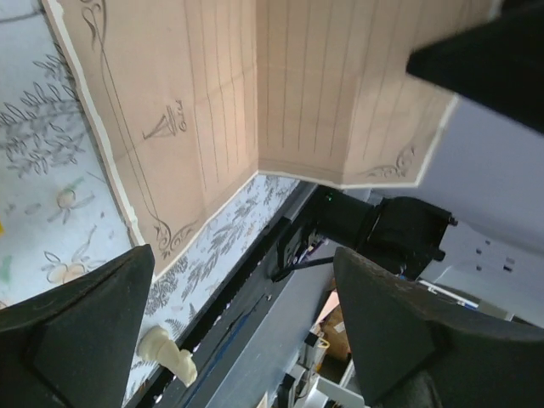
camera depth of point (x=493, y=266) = 15.5 in
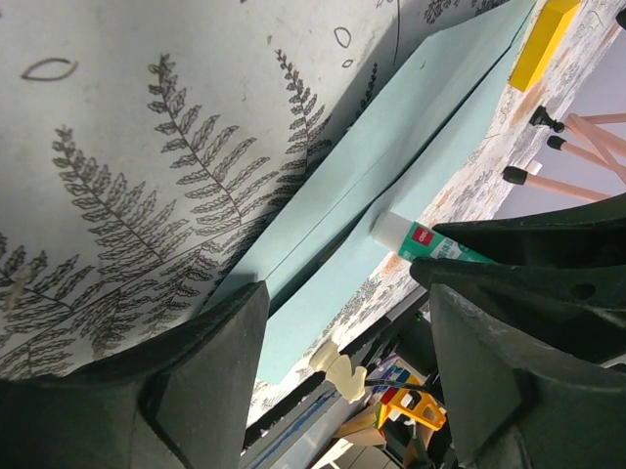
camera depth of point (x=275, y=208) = 5.2 in
